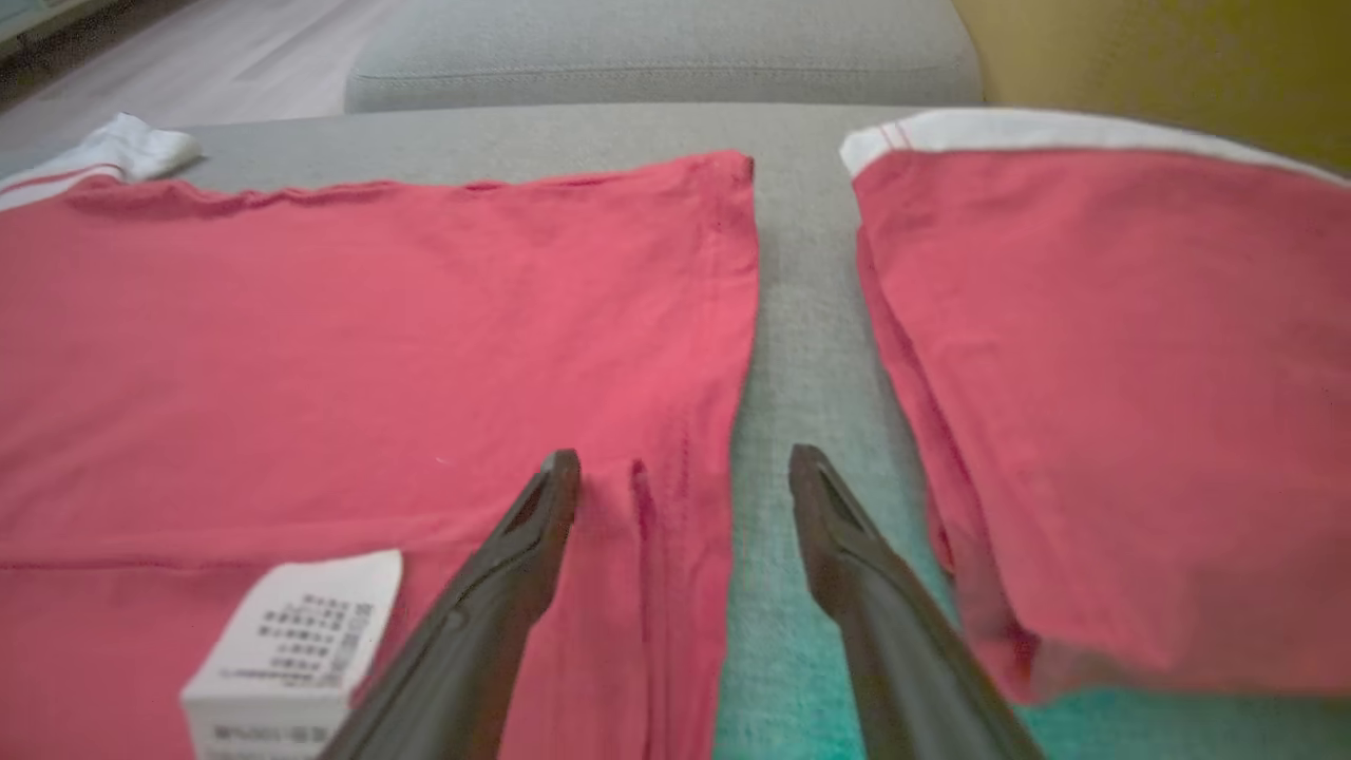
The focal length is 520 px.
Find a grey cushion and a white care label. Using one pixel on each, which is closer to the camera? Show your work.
Grey cushion: at (457, 54), depth ≈ 40.6 cm
White care label: at (283, 668), depth ≈ 8.7 cm
Comparison: 8.7 < 40.6
Closer to the camera: white care label
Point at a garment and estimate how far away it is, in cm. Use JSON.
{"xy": [311, 362], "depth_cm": 14.8}
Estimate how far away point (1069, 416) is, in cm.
9.9
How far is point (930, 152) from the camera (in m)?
0.140
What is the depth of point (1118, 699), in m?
0.097
